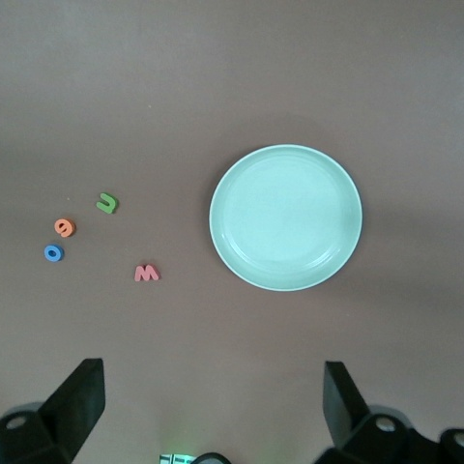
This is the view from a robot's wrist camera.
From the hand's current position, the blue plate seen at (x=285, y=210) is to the right.
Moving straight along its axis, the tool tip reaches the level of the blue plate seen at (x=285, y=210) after 0.348 m.
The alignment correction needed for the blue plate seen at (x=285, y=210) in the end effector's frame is 0.073 m right and 0.051 m up.
